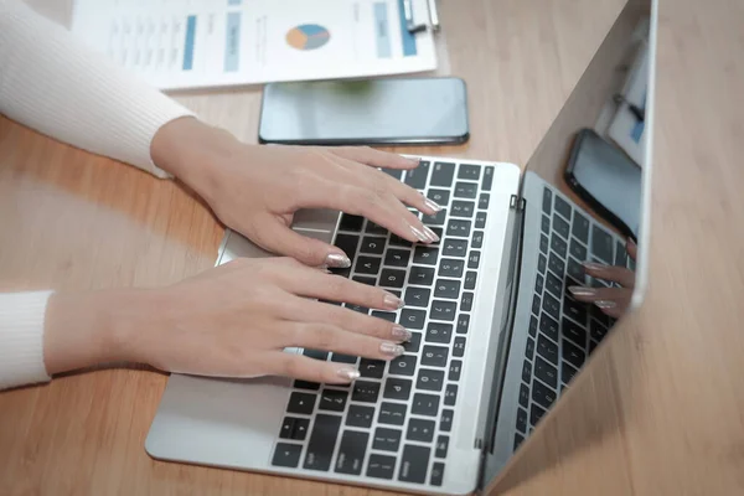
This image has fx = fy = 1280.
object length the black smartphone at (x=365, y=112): 169 millimeters
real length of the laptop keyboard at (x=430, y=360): 232 millimeters
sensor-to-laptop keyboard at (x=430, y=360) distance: 907 millimeters
